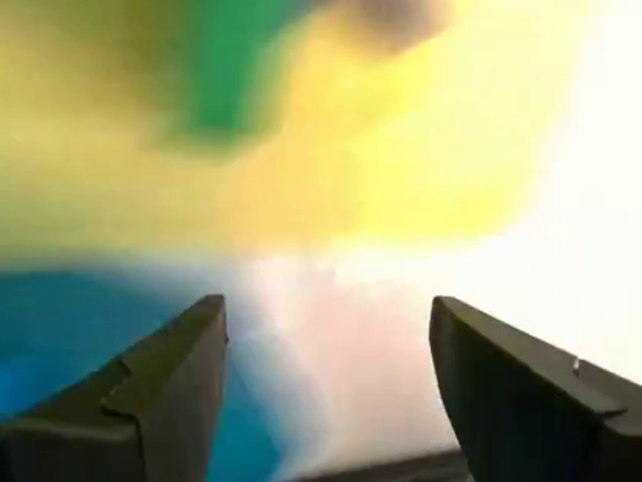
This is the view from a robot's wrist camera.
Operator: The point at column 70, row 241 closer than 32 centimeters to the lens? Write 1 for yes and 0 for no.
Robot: 1
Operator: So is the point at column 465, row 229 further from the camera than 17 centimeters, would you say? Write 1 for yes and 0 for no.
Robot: 1
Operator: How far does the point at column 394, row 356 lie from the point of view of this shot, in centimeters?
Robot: Approx. 29.2 centimeters.
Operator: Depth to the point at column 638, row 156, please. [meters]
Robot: Approx. 0.256 meters.
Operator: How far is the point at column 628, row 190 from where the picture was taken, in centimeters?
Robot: Approx. 26.8 centimeters.
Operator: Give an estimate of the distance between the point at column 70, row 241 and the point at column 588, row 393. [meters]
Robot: Approx. 0.185 meters.
